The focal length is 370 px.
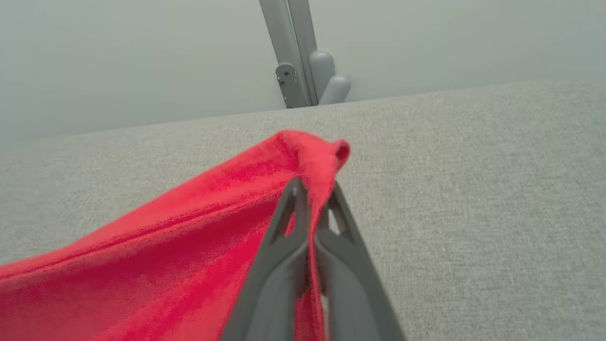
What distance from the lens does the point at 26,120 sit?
0.774 meters

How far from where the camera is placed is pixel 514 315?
0.203m

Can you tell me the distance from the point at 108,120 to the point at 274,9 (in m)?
0.428

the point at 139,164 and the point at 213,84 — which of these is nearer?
the point at 139,164

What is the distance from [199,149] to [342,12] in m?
0.353

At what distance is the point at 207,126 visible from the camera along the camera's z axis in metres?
0.376

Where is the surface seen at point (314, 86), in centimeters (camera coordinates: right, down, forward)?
(2.1, -15.3, 67.7)

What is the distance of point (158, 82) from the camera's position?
2.233ft

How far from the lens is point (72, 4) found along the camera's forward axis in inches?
22.27

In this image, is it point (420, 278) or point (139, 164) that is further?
point (139, 164)

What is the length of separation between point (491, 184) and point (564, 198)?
0.044m

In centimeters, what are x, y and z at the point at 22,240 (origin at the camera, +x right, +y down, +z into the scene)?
(-23.3, 5.9, 30.5)

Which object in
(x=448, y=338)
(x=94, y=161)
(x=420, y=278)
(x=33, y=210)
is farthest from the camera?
(x=94, y=161)

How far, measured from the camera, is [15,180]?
367 mm

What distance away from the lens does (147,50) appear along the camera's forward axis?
0.627m

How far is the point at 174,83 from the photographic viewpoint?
0.679 metres

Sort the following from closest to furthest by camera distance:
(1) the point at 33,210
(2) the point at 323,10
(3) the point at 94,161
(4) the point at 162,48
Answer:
1. (1) the point at 33,210
2. (3) the point at 94,161
3. (2) the point at 323,10
4. (4) the point at 162,48

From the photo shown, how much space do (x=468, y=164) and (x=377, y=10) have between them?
0.376 m

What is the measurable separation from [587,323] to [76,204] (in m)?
0.372

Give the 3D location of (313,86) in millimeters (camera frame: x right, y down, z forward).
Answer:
(20, -154, 679)

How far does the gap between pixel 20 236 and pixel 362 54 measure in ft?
1.732

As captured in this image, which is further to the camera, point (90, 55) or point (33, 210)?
point (90, 55)

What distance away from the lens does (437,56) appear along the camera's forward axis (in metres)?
0.619
